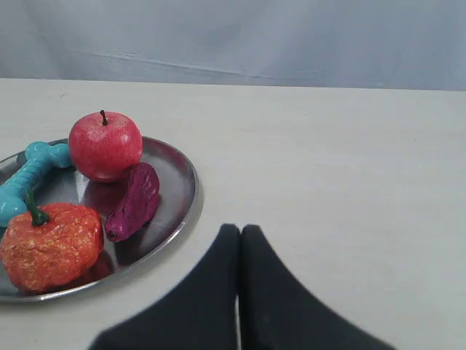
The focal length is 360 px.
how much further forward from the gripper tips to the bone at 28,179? ~25.7 cm
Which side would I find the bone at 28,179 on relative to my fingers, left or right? Left
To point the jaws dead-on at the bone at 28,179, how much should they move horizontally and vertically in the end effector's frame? Left: 21.6 cm, then down: 8.1 cm
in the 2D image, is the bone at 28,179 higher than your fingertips Yes
